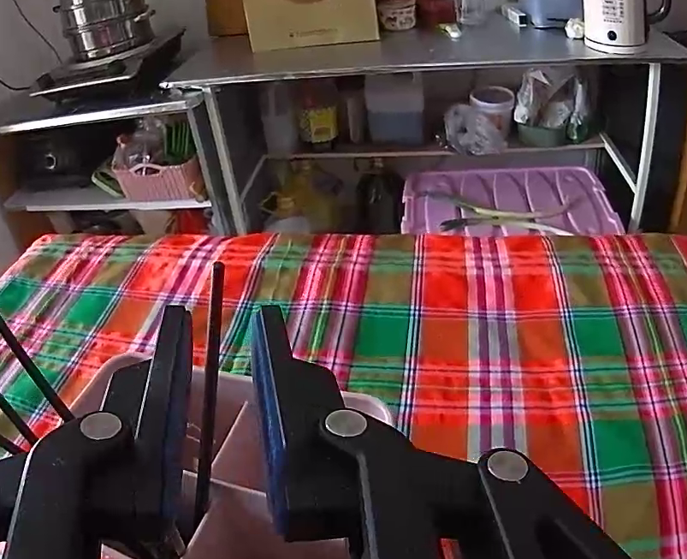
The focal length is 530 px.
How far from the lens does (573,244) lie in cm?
51.4

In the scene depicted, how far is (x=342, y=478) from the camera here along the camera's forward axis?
78 mm

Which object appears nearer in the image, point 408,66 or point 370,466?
point 370,466

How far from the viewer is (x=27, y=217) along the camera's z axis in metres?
1.417

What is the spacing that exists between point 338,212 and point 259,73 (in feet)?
2.087

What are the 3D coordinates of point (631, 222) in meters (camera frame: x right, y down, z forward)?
(0.725, -0.106, 1.164)

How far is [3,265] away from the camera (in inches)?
53.75

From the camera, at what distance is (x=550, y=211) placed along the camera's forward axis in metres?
1.210

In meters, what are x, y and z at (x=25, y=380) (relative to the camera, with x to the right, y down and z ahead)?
(-0.285, 0.105, 0.419)

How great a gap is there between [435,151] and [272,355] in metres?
1.377

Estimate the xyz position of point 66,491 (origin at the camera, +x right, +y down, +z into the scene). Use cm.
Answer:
(-3.5, 3.0, 6.0)

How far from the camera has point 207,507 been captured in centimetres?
22.6

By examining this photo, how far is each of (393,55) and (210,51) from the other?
0.491 meters

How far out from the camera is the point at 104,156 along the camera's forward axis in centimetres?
131.4

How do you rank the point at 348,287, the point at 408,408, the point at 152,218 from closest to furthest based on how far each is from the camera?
1. the point at 408,408
2. the point at 348,287
3. the point at 152,218

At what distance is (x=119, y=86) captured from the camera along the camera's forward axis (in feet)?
3.542

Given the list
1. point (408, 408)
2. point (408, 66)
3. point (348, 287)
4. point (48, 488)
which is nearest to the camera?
point (48, 488)

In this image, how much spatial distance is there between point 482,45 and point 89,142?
41.79 inches

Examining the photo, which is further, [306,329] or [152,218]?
[152,218]

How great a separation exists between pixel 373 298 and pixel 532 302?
148 mm

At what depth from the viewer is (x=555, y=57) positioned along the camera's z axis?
0.944 meters

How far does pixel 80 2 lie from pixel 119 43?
0.150 meters
